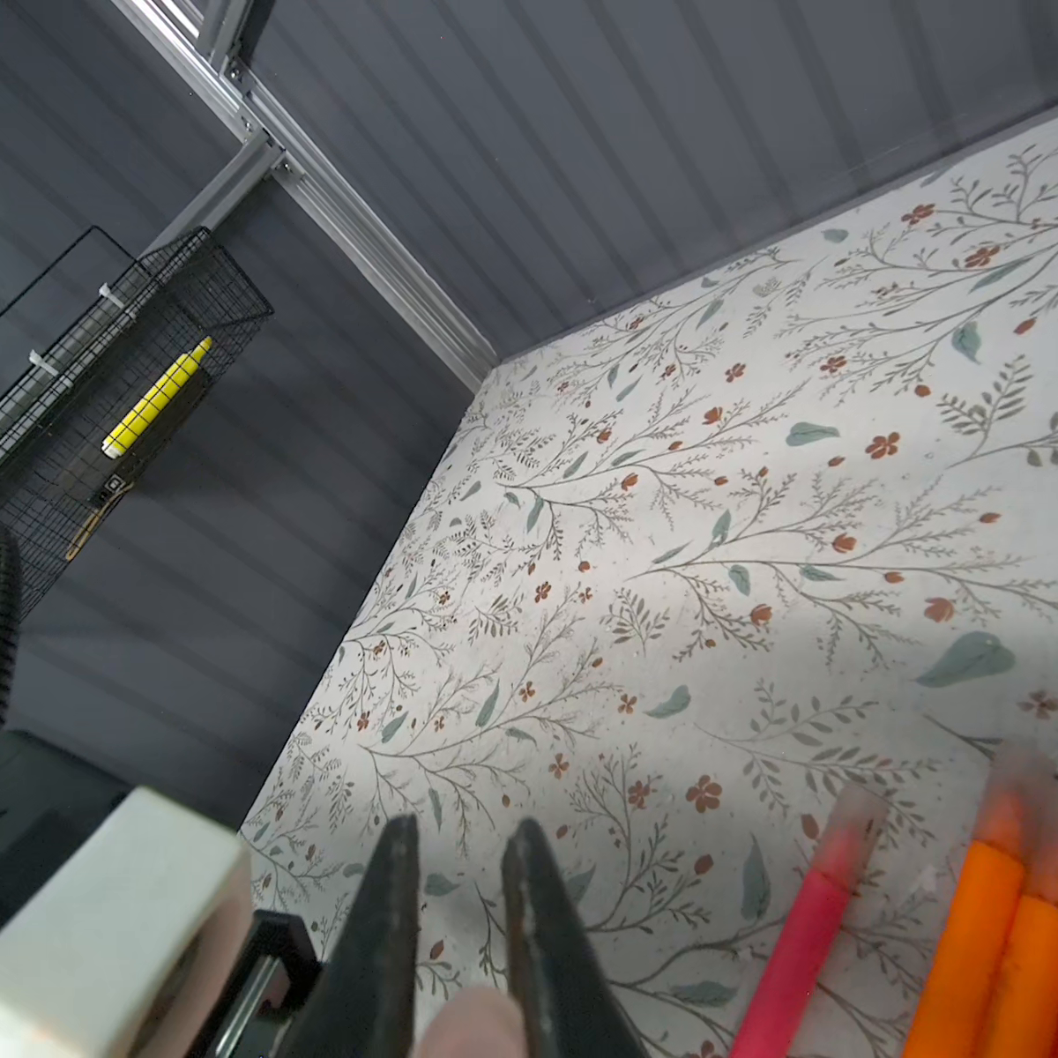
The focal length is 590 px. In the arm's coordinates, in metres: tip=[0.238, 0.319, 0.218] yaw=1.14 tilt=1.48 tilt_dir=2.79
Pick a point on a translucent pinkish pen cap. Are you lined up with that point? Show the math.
Translucent pinkish pen cap: at (846, 843)
Going straight down, the gripper lands at: (459, 855)
Error right in the picture ≈ 0.022 m
Error up in the picture ≈ 0.071 m
Picture right, in the arm's axes = (cos(yaw), sin(yaw)) = (cos(1.14), sin(1.14)) = (0.418, 0.909)
Picture up, in the arm's axes = (-sin(yaw), cos(yaw)) = (-0.909, 0.418)
Move = error right * picture right + error up * picture up = 0.022 * (0.418, 0.909) + 0.071 * (-0.909, 0.418) = (-0.055, 0.050) m
New position = tip + move = (0.238, 0.319) + (-0.055, 0.050) = (0.183, 0.369) m
Length of the move = sqrt((-0.055)^2 + 0.050^2) = 0.074 m
Lined up (within 0.02 m)? 0.074 >= 0.02, so no
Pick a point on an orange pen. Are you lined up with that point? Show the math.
Orange pen: at (1046, 935)
Going straight down, the gripper lands at: (459, 855)
Error right in the picture ≈ 0.061 m
Error up in the picture ≈ 0.029 m, ignoring height (the point only appears below the landing spot because of the viewpoint)
Picture right, in the arm's axes = (cos(yaw), sin(yaw)) = (cos(1.14), sin(1.14)) = (0.418, 0.909)
Picture up, in the arm's axes = (-sin(yaw), cos(yaw)) = (-0.909, 0.418)
Move = error right * picture right + error up * picture up = 0.061 * (0.418, 0.909) + 0.029 * (-0.909, 0.418) = (-0.001, 0.068) m
New position = tip + move = (0.238, 0.319) + (-0.001, 0.068) = (0.237, 0.387) m
Length of the move = sqrt((-0.001)^2 + 0.068^2) = 0.068 m
Lined up (within 0.02 m)? 0.068 >= 0.02, so no
